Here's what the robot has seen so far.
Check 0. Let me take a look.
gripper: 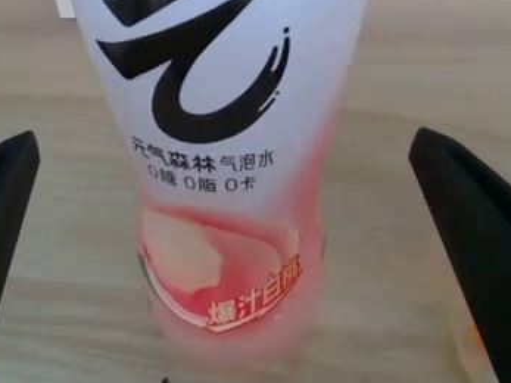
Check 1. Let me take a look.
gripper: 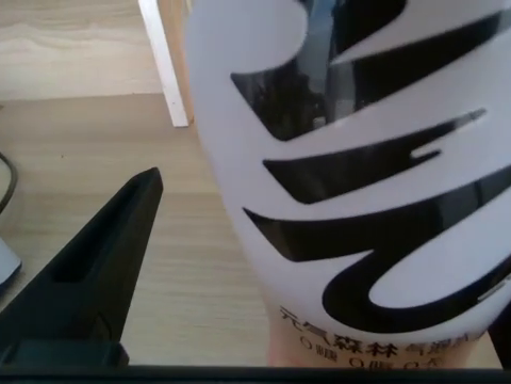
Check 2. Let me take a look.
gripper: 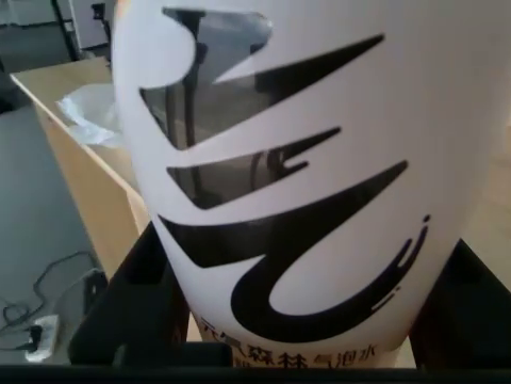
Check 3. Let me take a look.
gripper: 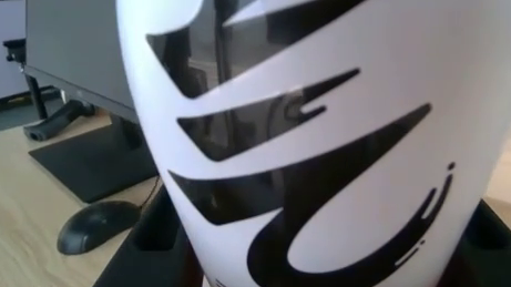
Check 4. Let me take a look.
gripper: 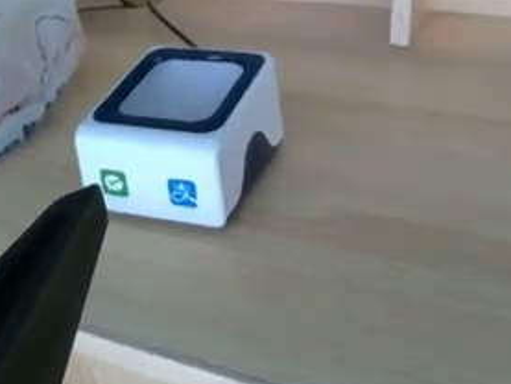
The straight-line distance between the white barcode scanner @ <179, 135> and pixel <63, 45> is 241 millimetres.
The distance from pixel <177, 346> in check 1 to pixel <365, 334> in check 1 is 140 millimetres.
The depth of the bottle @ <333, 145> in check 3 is 53 millimetres.
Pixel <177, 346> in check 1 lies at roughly 178 millimetres from the camera.
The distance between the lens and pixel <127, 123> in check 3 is 576 millimetres.
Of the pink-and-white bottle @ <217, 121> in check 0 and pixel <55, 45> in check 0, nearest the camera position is the pink-and-white bottle @ <217, 121> in check 0.
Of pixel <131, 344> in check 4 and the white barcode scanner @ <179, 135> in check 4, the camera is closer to pixel <131, 344> in check 4.
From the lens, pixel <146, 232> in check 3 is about 88 millimetres away.
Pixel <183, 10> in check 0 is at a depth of 77 millimetres.
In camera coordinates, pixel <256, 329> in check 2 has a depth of 72 millimetres.
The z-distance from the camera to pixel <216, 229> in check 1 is 245 millimetres.
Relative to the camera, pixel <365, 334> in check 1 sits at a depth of 63 millimetres.
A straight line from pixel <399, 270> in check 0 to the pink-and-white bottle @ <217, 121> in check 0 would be 149 millimetres long.
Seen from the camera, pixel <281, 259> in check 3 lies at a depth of 66 millimetres.
